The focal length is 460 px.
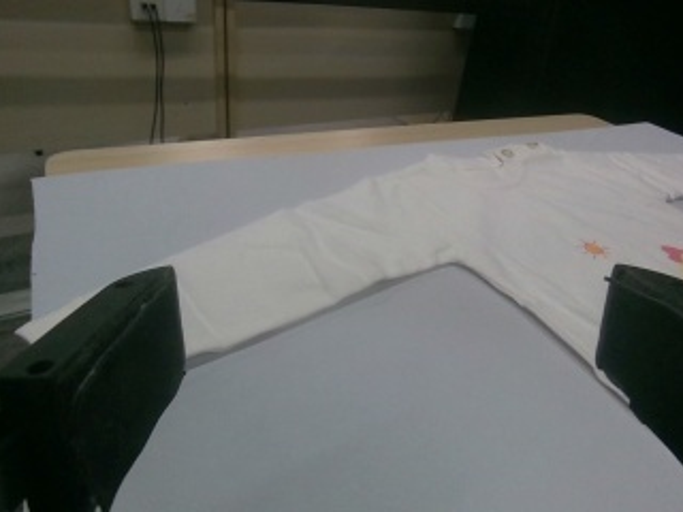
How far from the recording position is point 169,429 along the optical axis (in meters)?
0.203

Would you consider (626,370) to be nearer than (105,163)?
Yes

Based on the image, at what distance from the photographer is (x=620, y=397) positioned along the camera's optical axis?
0.247 m

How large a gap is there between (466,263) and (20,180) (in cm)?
174.9

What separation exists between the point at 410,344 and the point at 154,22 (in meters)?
1.310

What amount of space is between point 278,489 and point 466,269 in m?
0.199

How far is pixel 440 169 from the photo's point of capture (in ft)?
1.483

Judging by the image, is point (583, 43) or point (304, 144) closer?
point (304, 144)

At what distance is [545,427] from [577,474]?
0.080 ft

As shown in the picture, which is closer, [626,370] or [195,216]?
[626,370]

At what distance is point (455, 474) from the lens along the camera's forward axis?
0.662ft

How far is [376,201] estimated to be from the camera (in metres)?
0.389

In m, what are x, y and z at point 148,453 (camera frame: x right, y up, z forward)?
(-0.081, -0.083, 0.193)

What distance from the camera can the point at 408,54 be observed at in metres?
1.699

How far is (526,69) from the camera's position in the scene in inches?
50.91

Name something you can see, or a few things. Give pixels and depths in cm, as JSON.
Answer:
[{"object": "sleeve", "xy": [316, 265], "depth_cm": 31.2}]

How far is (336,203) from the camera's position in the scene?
0.381 metres

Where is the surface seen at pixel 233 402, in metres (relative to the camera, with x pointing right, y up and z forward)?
(-0.051, -0.069, 0.218)
